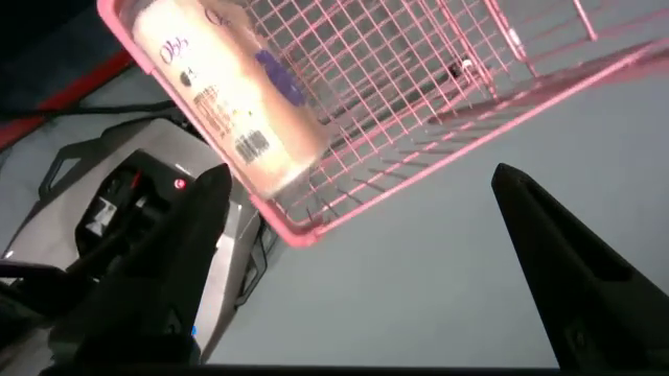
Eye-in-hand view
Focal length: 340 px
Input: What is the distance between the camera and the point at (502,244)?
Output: About 105.7 cm.
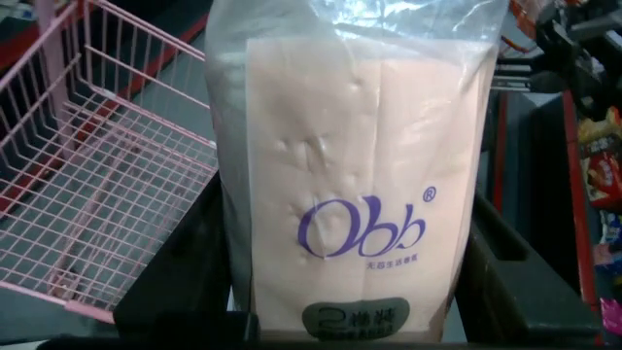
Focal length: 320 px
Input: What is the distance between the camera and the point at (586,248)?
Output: About 96.8 cm.
